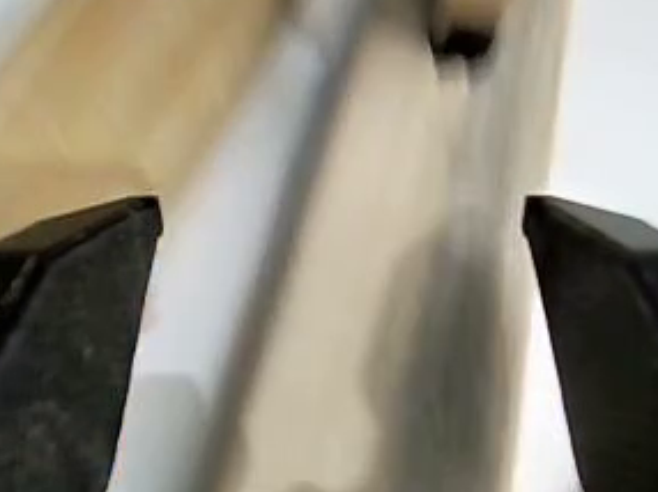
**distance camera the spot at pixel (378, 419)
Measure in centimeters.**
around 10.4 cm

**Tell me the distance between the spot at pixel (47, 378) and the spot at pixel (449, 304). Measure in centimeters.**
around 6.1 cm

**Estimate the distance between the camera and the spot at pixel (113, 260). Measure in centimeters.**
around 8.6 cm

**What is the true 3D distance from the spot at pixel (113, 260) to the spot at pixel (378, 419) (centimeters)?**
around 4.4 cm

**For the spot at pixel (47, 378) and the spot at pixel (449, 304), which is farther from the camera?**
the spot at pixel (449, 304)

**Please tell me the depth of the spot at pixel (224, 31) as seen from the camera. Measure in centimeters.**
around 12.8 cm

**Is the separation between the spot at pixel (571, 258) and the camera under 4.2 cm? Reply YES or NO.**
NO

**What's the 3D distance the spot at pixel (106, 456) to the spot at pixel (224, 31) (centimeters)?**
around 7.6 cm

